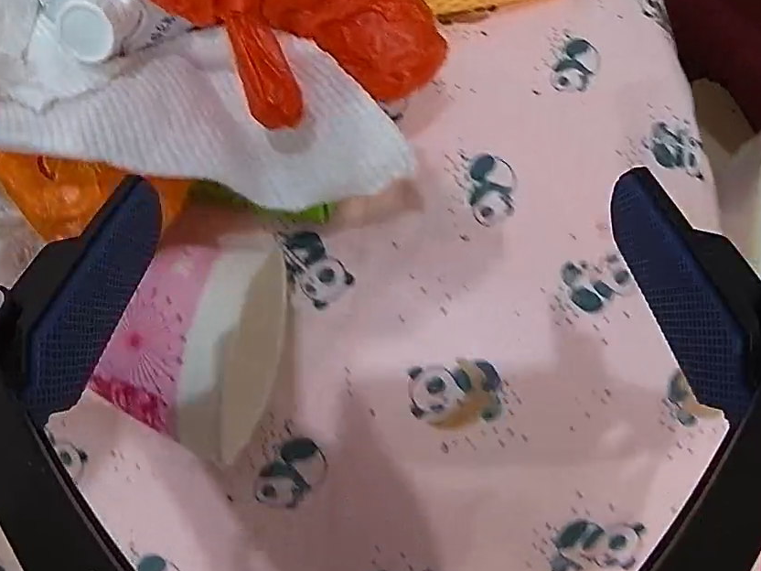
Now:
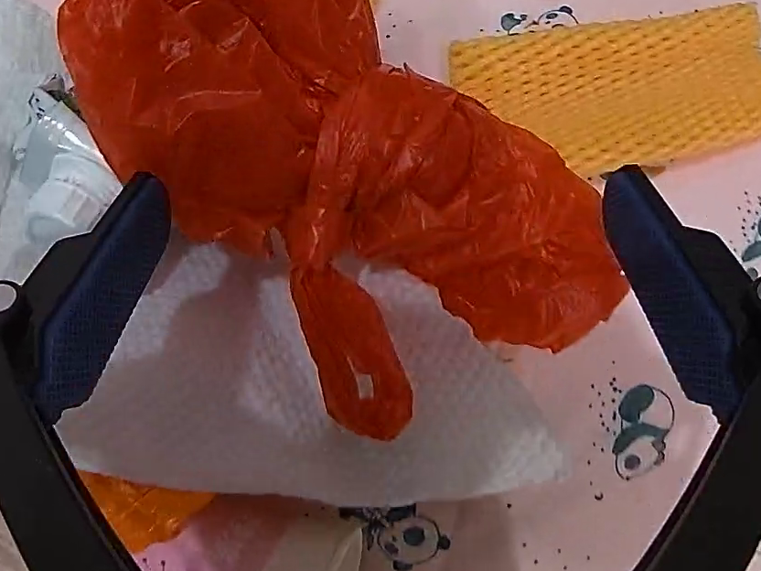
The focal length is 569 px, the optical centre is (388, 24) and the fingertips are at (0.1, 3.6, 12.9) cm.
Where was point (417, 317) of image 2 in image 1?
[306, 56]
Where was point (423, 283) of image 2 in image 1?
[308, 38]
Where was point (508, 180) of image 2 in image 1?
out of view
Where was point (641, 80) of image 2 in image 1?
out of view
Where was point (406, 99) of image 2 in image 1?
out of view
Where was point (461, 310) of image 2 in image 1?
[331, 49]
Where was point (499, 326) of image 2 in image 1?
[351, 56]
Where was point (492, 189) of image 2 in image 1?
out of view
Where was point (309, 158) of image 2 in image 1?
out of view
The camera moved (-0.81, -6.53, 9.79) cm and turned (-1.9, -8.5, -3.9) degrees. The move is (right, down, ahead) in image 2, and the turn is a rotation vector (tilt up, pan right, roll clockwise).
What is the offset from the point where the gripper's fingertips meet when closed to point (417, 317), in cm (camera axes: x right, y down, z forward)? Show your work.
Same point in image 1: (306, 56)
Lens distortion: too large to triangulate
Estimated depth ≈ 12.0 cm
Right of the camera ≈ 0.7 cm
Down from the camera ≈ 6.8 cm
From the fingertips = (right, down, depth) − fingertips = (0.7, 6.8, 12.0) − (0.1, 3.6, 12.9) = (0.6, 3.2, -0.9) cm
Between the fingers? no
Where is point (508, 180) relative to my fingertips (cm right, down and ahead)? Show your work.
Same point in image 1: out of view, so can't triangulate
Estimated depth ≈ 12.3 cm
Right of the camera ≈ 2.7 cm
Down from the camera ≈ 3.5 cm
From the fingertips = (right, down, depth) − fingertips = (2.7, 3.5, 12.3) − (0.1, 3.6, 12.9) = (2.6, -0.1, -0.6) cm
Between the fingers? maybe
